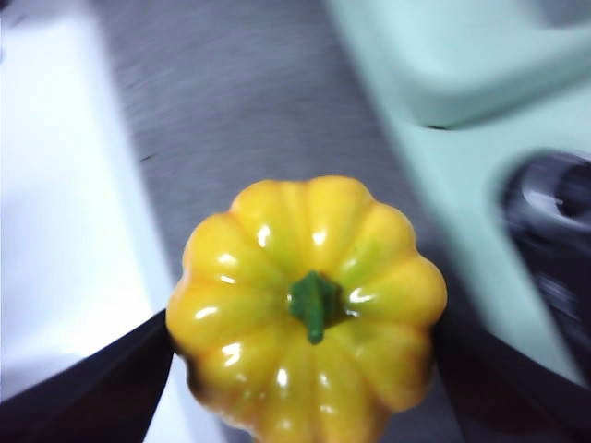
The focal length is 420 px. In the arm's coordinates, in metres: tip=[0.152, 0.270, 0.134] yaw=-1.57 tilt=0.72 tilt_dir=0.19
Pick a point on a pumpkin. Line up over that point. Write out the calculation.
Pumpkin: pixel (308, 309)
Spot straight below the gripper: (306, 320)
Gap right in the picture ≈ 0.004 m
Gap up in the picture ≈ 0.000 m
Picture right, in the arm's axes = (cos(yaw), sin(yaw)) = (cos(-1.57), sin(-1.57)) = (0.001, -1.000)
Picture up, in the arm's axes = (-sin(yaw), cos(yaw)) = (1.000, 0.001)
Move = gap right × picture right + gap up × picture up = 0.004 × (0.001, -1.000) + 0.000 × (1.000, 0.001) = (0.000, -0.004) m
New position = tip + move = (0.152, 0.270) + (0.000, -0.004) = (0.152, 0.266) m
Length of the move = √(0.000² + (-0.004)²) = 0.004 m
Lined up already (within 0.02 m)? 0.004 < 0.02, so yes
